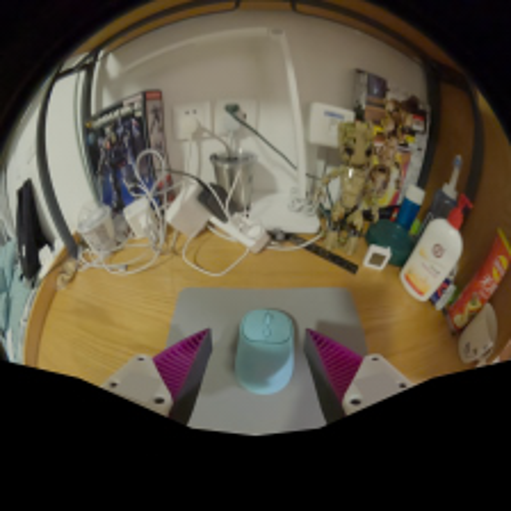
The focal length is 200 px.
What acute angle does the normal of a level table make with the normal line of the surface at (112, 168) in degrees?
roughly 90 deg
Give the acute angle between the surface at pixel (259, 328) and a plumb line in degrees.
roughly 81 deg
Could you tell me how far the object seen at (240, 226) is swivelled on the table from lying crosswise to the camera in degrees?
roughly 40 deg
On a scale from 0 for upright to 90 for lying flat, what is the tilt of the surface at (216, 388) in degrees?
roughly 90 deg
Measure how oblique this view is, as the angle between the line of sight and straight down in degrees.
roughly 46 deg
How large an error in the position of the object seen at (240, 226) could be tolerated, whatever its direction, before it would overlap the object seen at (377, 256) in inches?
roughly 6.9 inches
